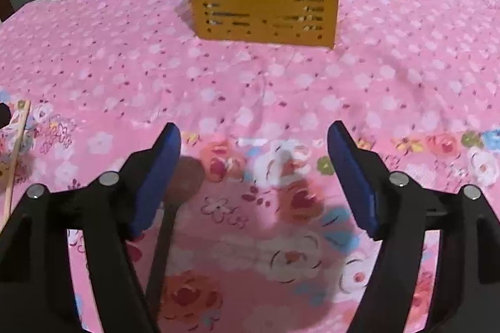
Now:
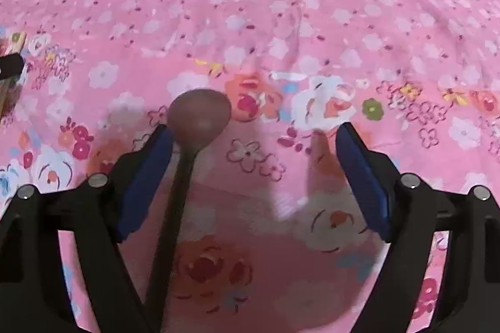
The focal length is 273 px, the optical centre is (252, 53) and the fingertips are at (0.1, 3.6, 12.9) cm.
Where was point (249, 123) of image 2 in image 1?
[219, 182]
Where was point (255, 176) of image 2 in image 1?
[224, 225]
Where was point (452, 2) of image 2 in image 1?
[417, 47]
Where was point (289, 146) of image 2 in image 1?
[252, 200]
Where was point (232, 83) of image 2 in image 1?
[206, 150]
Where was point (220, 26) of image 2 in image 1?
[196, 98]
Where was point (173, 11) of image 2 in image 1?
[157, 85]
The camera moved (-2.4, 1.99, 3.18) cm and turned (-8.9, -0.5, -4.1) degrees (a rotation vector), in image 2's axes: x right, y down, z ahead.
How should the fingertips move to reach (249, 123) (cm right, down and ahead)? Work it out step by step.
In image 1: (219, 182)
Lens distortion: too large to triangulate
Depth by eye: about 14.4 cm
Right of the camera = (x - centre x) * depth / focal length = (249 - 252) * 14.4 / 273 = -0.2 cm
Down from the camera = (y - centre y) * depth / focal length = (123 - 53) * 14.4 / 273 = 3.7 cm
Offset = (right, down, depth) - fingertips = (-0.2, 3.7, 14.4) - (0.1, 3.6, 12.9) = (-0.3, 0.1, 1.5) cm
Between the fingers? maybe
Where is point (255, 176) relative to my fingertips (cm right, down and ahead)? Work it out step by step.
In image 1: (224, 225)
Lens distortion: too large to triangulate
Depth by eye: about 12.3 cm
Right of the camera: about 0.2 cm
Down from the camera: about 6.0 cm
Offset = (right, down, depth) - fingertips = (0.2, 6.0, 12.3) - (0.1, 3.6, 12.9) = (0.1, 2.4, -0.6) cm
Between the fingers? no
